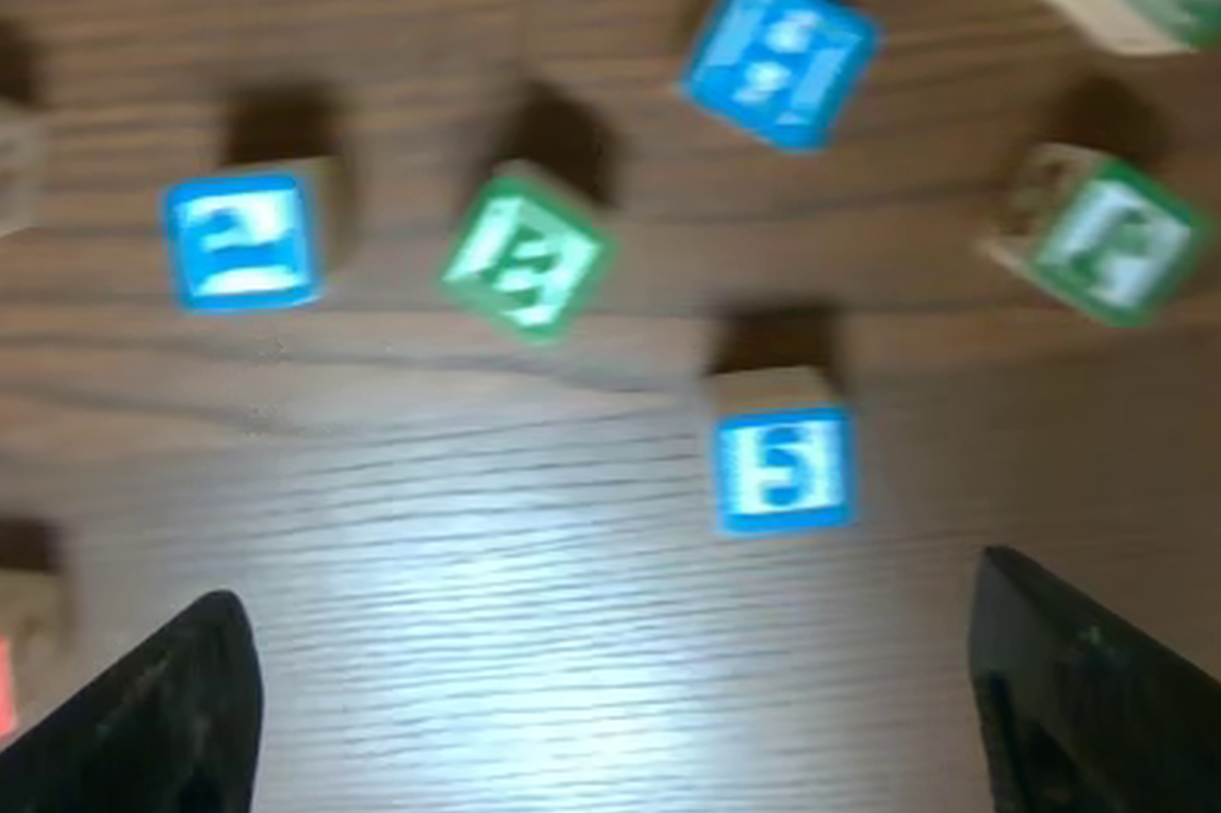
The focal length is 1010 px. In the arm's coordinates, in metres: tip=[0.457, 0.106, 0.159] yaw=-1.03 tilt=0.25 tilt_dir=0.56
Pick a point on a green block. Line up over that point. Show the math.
Green block: at (534, 247)
Going straight down, the gripper lands at: (588, 304)
Gap right in the image ≈ -0.011 m
Gap up in the image ≈ 0.020 m
Image right, in the arm's axes = (cos(yaw), sin(yaw)) = (cos(-1.03), sin(-1.03)) = (0.515, -0.857)
Image up, in the arm's axes = (-sin(yaw), cos(yaw)) = (0.857, 0.515)
Move = gap right × image right + gap up × image up = -0.011 × (0.515, -0.857) + 0.020 × (0.857, 0.515) = (0.011, 0.020) m
Target = tip + move = (0.457, 0.106) + (0.011, 0.020) = (0.468, 0.126) m
Length of the move = √(0.011² + 0.020²) = 0.023 m
Lined up before the move (within 0.02 m)? 0.023 ≥ 0.02, so no
